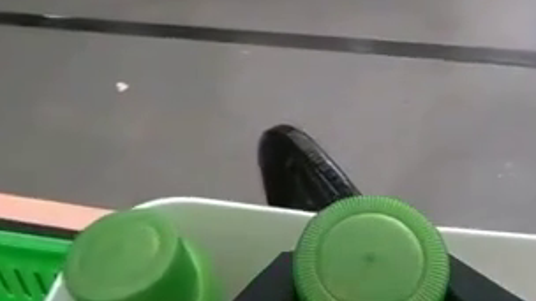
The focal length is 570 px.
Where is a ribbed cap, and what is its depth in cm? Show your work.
Location: (371, 254)
Edges: (295, 285), (446, 285)
Apparent size = 446 − 295 = 151 px
Real size ≈ 2.1 cm
Distance = focal length × real size ÷ apparent size = 570 × 2.1 ÷ 151 = 7.9 cm
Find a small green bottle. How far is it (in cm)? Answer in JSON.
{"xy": [140, 282], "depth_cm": 10.3}
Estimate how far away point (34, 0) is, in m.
2.03
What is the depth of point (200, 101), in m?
1.61
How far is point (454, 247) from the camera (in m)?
0.13
